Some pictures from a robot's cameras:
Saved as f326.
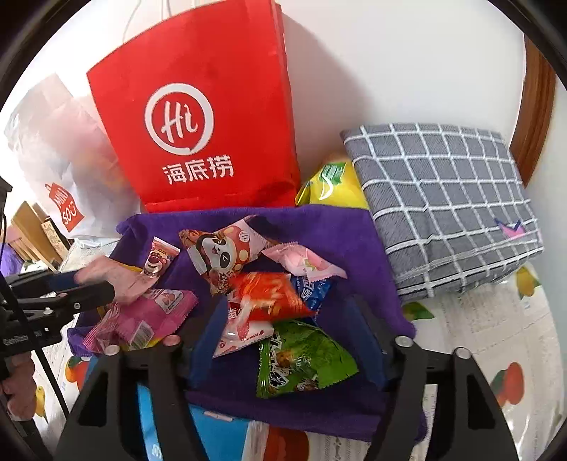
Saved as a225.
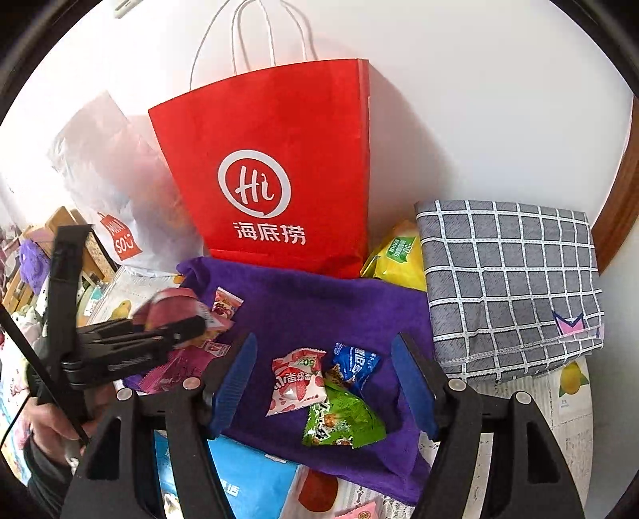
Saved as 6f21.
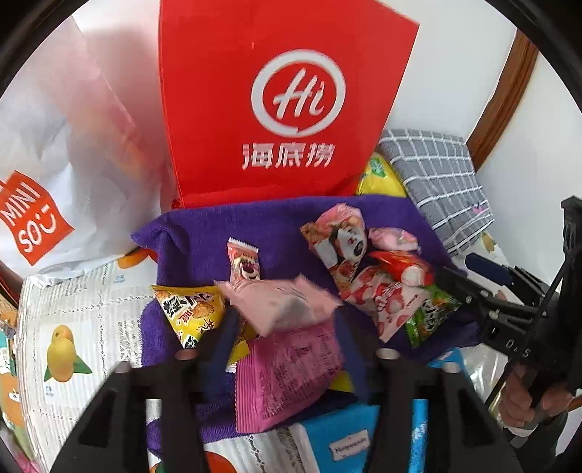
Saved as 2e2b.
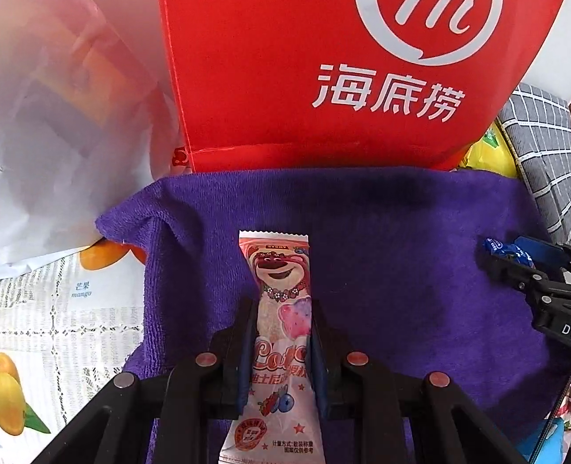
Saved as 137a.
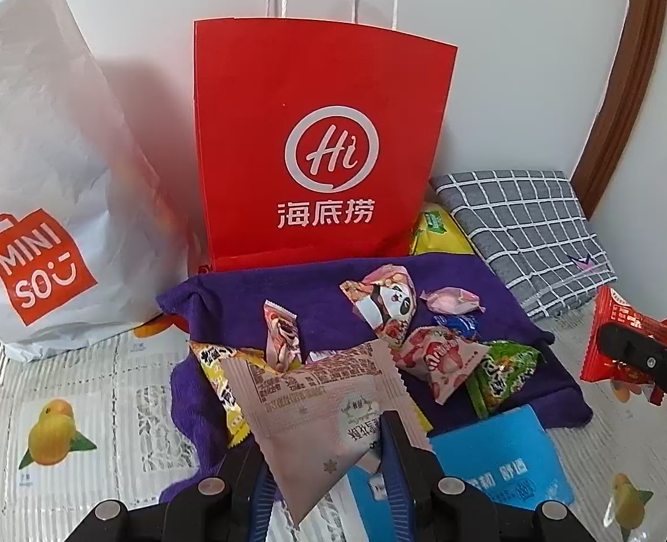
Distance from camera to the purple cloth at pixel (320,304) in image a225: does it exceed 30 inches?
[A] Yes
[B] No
B
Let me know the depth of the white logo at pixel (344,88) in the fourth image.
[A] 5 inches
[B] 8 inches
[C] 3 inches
A
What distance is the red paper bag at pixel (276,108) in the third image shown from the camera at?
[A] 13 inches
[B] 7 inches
B
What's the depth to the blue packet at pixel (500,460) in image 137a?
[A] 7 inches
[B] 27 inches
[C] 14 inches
A
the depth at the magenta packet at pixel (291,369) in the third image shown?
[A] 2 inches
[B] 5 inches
B
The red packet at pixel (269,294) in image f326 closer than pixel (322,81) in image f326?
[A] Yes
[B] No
A
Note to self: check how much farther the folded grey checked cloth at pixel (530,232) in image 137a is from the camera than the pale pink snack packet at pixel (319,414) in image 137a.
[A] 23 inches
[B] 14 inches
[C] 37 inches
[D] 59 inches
B
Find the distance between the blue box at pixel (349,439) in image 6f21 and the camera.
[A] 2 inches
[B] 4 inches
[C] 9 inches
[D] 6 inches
B
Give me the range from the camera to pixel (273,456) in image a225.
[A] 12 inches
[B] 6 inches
B
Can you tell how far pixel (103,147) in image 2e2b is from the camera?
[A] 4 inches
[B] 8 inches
A
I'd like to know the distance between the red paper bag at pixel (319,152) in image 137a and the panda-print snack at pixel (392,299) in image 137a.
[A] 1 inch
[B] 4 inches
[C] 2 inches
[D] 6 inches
D
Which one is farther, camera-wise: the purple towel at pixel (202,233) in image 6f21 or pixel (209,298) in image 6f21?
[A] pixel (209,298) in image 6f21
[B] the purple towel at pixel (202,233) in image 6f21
B
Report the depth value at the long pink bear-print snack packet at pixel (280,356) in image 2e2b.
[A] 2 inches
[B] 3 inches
B
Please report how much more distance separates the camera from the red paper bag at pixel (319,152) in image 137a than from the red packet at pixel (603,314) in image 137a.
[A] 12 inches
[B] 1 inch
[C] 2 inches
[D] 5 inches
D
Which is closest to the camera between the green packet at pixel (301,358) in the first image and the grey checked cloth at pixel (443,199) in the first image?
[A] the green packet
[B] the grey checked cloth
A
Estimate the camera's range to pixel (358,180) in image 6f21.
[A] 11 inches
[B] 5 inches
A
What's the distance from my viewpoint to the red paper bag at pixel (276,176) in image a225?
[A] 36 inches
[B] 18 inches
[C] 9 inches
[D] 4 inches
C
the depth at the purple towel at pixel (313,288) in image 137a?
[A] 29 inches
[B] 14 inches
B
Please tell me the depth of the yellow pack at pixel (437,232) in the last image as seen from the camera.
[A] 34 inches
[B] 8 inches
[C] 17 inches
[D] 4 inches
C
